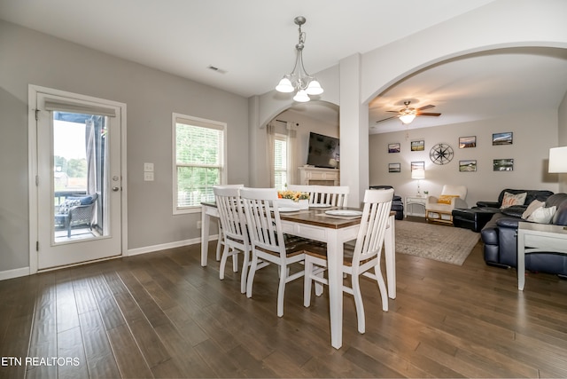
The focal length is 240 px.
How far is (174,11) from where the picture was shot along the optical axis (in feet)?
7.78

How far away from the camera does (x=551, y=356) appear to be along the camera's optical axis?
1.45m

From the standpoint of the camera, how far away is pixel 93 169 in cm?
313

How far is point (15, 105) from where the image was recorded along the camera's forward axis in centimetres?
261

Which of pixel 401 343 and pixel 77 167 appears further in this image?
pixel 77 167

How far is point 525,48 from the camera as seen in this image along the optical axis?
293cm

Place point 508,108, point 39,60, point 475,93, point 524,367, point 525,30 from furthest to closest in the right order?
point 508,108
point 475,93
point 39,60
point 525,30
point 524,367

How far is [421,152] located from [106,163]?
7.65 meters

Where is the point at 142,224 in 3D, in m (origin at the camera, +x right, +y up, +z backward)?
(-2.08, -0.51, -3.51)

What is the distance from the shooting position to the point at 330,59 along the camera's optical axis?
10.8 feet

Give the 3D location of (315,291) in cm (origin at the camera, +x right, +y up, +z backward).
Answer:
(31, -97, -227)

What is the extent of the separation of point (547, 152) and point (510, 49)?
3948mm

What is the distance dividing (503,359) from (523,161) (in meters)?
6.27

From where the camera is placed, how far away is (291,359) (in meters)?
1.43

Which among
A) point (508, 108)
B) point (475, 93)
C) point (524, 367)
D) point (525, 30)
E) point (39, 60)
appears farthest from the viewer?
point (508, 108)

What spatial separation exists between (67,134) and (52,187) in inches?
26.4

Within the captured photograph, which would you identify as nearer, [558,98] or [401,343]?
[401,343]

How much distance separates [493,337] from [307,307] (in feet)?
4.20

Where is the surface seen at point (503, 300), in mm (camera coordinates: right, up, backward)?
(1952, -982, -2115)

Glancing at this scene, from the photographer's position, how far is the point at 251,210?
1.97 m

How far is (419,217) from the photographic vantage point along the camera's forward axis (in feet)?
22.4

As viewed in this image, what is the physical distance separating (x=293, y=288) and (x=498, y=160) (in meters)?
6.58

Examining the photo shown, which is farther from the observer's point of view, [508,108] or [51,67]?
[508,108]
